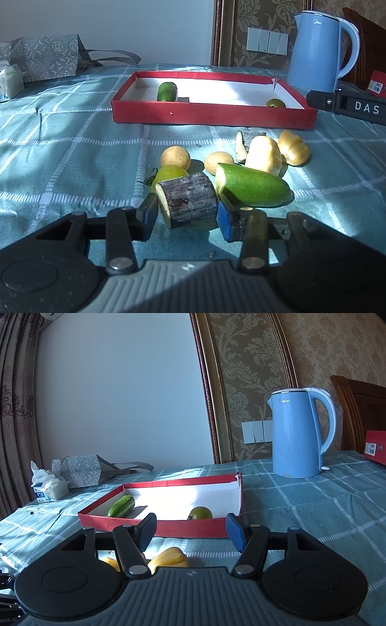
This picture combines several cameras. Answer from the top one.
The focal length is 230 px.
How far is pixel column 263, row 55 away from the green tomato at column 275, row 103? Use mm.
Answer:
546 millimeters.
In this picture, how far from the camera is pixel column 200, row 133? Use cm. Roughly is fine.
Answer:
30 centimeters.
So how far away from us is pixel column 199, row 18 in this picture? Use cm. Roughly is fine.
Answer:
70 centimeters.
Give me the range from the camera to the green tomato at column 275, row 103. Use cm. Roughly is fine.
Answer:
33 centimeters.
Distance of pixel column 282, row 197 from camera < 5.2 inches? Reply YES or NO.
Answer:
NO.
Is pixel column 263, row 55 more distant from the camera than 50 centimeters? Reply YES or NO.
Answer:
YES.
